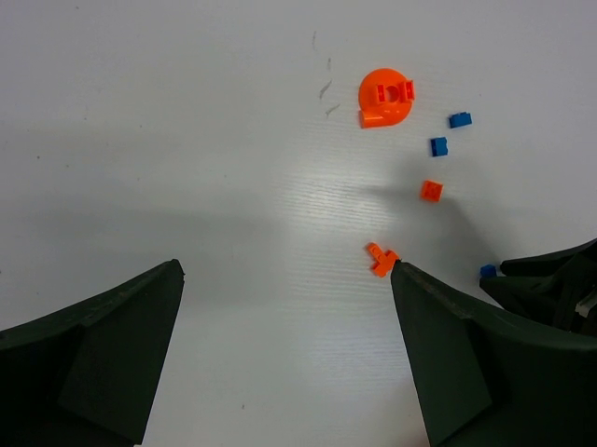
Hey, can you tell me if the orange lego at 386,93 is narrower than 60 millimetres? Yes.
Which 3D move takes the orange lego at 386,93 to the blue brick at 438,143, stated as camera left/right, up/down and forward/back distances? 46 millimetres right, 40 millimetres down, 8 millimetres forward.
